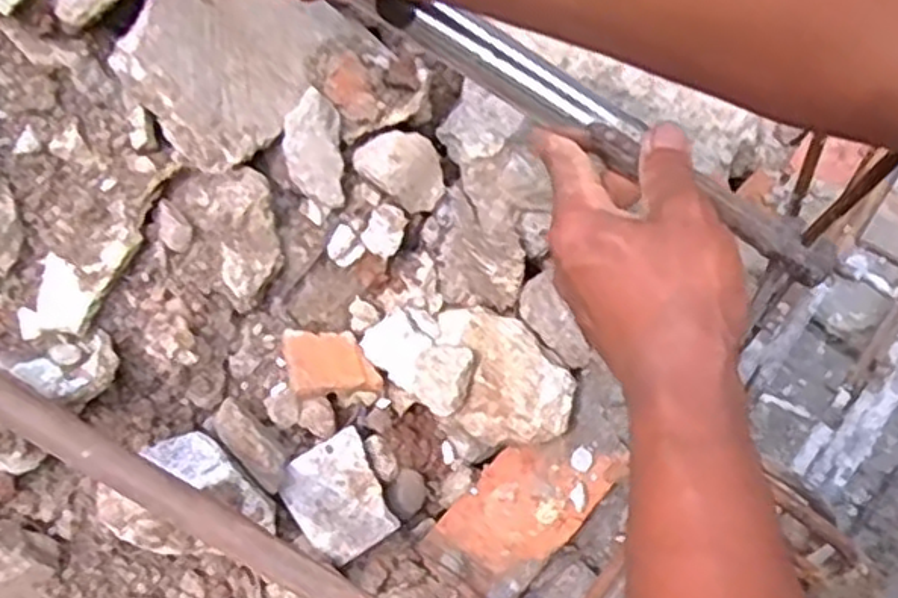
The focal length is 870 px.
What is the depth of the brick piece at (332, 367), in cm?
58.5
